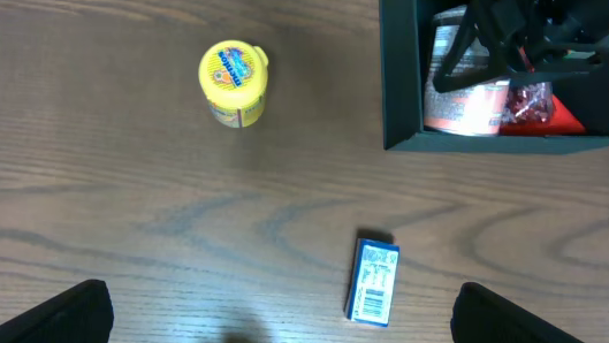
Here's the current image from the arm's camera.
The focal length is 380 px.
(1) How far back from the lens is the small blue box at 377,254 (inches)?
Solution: 14.0 inches.
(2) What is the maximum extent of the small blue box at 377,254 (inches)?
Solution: 3.0 inches.
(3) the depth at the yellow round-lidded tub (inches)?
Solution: 11.8 inches.
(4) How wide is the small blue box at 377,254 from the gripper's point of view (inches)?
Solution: 1.5 inches.
